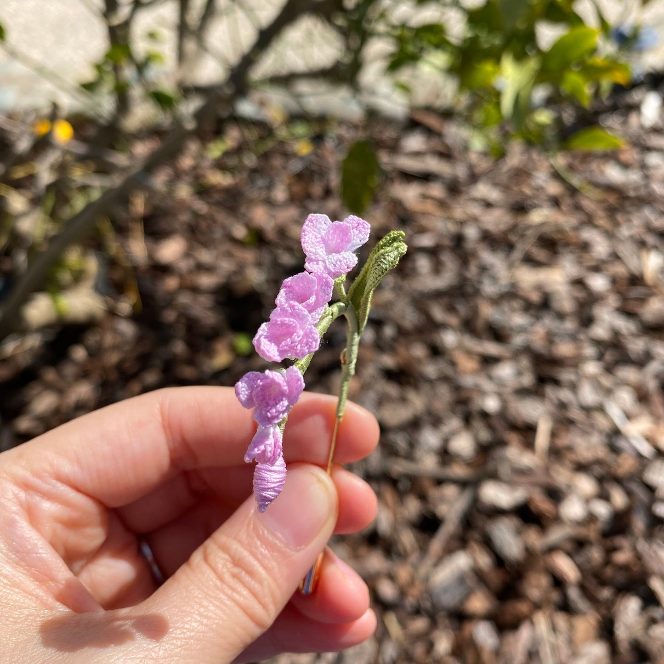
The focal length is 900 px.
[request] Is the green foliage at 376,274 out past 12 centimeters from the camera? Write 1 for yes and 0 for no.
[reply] 1
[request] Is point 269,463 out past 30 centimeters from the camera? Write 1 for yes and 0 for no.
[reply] 0
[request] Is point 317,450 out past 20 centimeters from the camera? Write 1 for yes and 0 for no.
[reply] 1
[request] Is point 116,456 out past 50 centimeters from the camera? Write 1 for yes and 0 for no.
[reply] 0
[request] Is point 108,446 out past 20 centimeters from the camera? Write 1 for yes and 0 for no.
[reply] 1
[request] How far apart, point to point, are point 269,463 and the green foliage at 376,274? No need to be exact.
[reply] Around 4 centimeters
